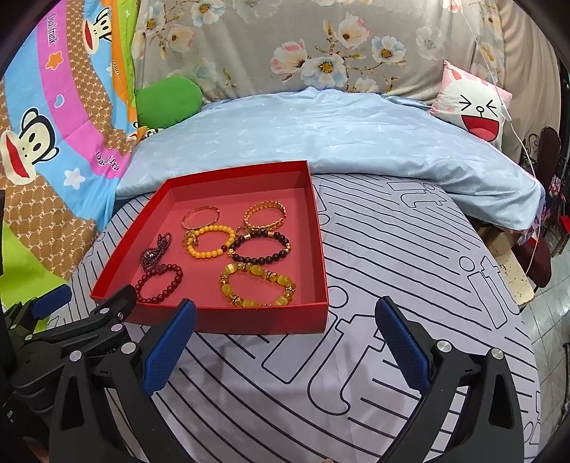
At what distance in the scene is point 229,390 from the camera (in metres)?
0.145

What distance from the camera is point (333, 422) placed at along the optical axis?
0.390 ft

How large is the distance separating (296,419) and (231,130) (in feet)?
2.021

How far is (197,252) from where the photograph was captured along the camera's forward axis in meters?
0.254

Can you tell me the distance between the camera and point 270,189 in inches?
13.62

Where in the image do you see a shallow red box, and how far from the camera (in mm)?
(228, 322), 163 mm

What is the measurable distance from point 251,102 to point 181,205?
73.8 centimetres

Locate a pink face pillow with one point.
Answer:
(477,103)

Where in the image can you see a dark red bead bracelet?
[159, 283]

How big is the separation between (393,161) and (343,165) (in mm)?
98

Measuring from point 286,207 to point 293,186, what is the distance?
5.1 centimetres

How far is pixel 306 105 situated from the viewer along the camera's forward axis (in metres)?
0.725

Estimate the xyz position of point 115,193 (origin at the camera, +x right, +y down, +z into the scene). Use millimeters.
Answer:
(-391, -105, 386)

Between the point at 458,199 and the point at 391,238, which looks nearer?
the point at 391,238

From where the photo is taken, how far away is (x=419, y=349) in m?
0.063

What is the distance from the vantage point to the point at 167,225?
0.312 meters

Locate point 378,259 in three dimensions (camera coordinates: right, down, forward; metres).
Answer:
(0.101, 0.022, 0.227)

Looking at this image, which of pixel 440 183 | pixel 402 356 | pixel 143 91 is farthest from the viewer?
pixel 143 91

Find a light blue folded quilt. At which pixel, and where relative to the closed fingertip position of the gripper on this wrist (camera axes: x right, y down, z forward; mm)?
(321,135), offset (75, -263, 312)

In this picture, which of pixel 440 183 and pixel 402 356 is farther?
pixel 440 183

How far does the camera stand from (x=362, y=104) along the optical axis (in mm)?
701
